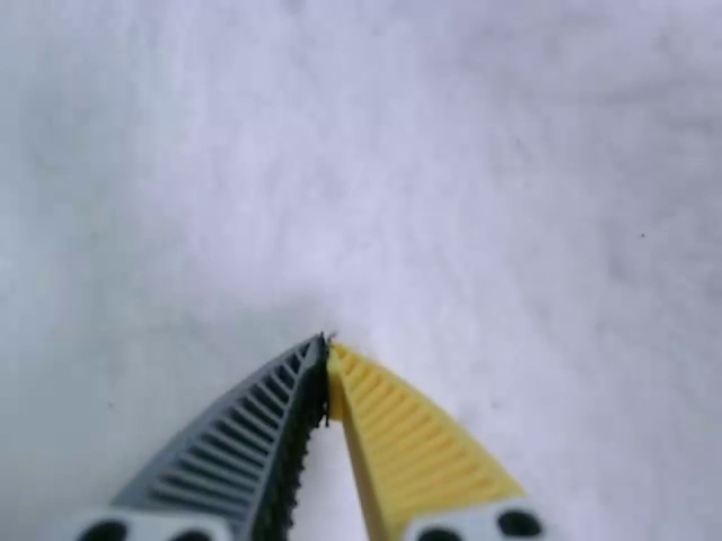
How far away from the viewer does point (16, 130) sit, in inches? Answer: Roughly 6 in.
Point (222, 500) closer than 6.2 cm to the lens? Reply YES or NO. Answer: NO
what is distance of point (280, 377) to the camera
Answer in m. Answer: The camera is 0.11 m from point (280, 377).
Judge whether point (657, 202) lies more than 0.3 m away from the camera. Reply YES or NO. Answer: NO
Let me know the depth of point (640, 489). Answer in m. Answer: Roughly 0.13 m from the viewpoint.
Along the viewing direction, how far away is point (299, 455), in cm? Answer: I'd say 10 cm.
